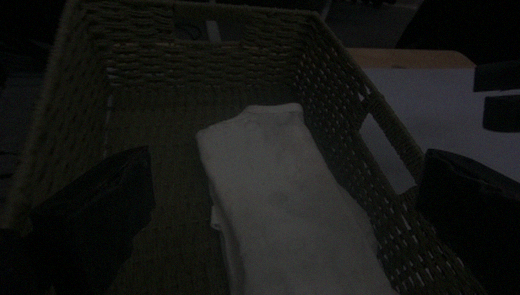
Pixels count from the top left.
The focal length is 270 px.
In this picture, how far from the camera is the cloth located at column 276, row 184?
about 263mm
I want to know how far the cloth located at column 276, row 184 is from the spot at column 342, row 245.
about 81mm
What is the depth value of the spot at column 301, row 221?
about 250mm
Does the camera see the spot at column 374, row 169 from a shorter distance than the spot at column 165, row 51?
yes
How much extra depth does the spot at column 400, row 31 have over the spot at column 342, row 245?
about 1904mm
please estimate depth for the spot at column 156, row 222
about 244mm
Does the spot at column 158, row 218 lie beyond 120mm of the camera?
yes
